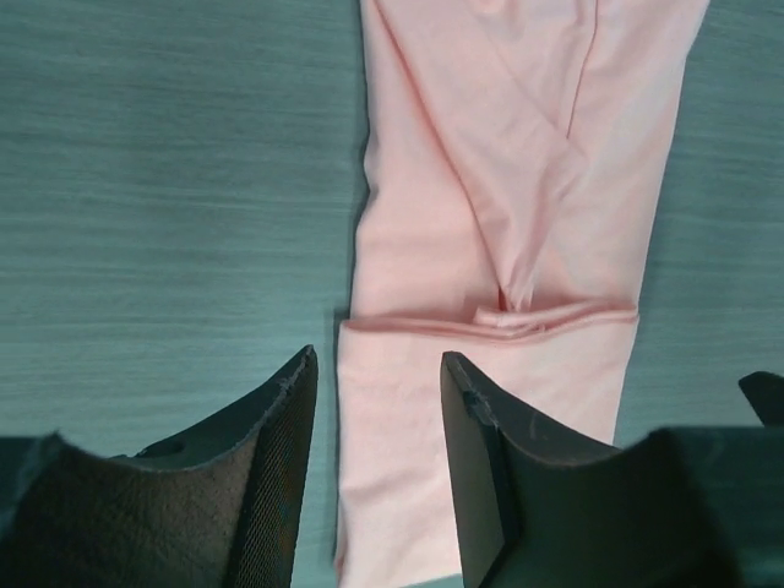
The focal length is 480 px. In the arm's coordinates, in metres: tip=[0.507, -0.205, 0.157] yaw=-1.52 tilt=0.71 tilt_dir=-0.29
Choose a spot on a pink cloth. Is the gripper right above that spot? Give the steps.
Pink cloth: at (523, 113)
Where the gripper would land: (317, 279)
Error right in the image ≈ 0.122 m
Error up in the image ≈ 0.096 m
Image right, in the arm's axes = (cos(yaw), sin(yaw)) = (cos(-1.52), sin(-1.52)) = (0.051, -0.999)
Image up, in the arm's axes = (-sin(yaw), cos(yaw)) = (0.999, 0.051)
Move = error right × image right + error up × image up = 0.122 × (0.051, -0.999) + 0.096 × (0.999, 0.051) = (0.102, -0.117) m
Target = tip + move = (0.507, -0.205) + (0.102, -0.117) = (0.609, -0.322) m
Distance to move = √(0.102² + (-0.117)²) = 0.155 m
Lined up (within 0.02 m)? 0.155 ≥ 0.02, so no
